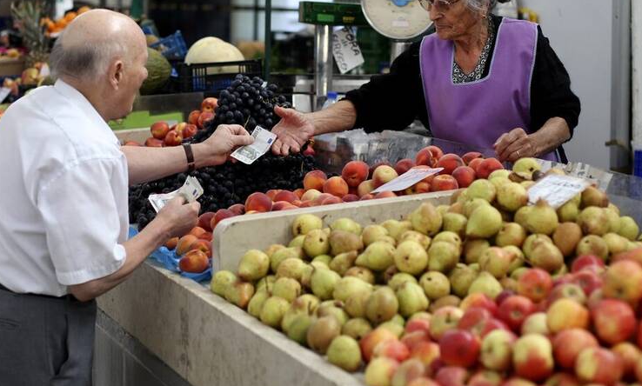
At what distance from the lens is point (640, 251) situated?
2.03 m

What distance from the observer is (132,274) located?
3003mm

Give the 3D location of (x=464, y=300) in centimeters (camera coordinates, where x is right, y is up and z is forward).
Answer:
(30, -22, 213)

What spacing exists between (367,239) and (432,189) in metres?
0.50

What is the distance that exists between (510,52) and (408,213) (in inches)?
43.0

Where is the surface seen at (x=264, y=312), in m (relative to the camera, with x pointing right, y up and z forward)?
(-0.13, -0.27, 2.35)

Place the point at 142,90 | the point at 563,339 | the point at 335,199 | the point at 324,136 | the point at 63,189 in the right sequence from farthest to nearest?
the point at 142,90, the point at 324,136, the point at 335,199, the point at 63,189, the point at 563,339

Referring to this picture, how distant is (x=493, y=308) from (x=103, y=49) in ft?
3.83

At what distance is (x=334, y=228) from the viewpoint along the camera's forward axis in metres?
2.66

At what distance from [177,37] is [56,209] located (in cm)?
367

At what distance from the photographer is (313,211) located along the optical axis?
9.05 feet

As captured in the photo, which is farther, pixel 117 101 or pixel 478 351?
pixel 117 101

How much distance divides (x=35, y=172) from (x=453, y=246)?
100 cm

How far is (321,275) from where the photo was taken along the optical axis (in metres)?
2.38

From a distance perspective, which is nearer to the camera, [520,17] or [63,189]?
[63,189]

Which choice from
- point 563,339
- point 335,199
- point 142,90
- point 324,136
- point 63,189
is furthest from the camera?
point 142,90

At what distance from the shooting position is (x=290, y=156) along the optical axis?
3.49 m

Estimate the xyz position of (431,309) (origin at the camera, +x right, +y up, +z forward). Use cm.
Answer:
(24, -26, 224)

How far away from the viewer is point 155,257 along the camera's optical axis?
296cm

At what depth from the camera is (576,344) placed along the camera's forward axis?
1788 millimetres

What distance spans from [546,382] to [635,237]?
2.63 ft

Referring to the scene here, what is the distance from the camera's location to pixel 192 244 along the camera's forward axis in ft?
9.44
